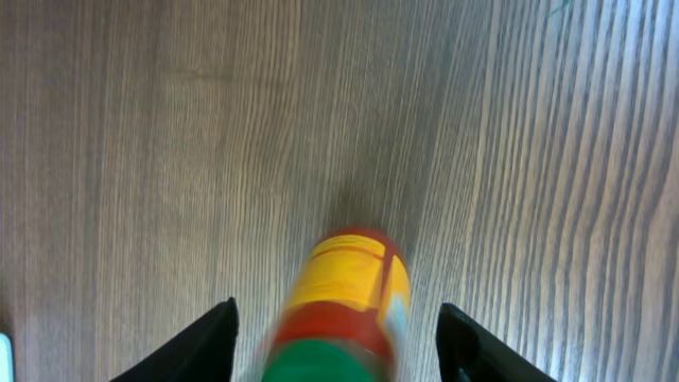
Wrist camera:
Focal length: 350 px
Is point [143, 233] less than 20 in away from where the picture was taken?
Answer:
Yep
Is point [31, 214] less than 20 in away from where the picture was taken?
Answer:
Yep
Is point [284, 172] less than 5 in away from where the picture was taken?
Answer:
Nope
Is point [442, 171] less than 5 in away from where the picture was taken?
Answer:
Nope
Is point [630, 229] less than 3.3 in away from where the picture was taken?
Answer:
Nope
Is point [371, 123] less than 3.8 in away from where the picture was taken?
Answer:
Nope
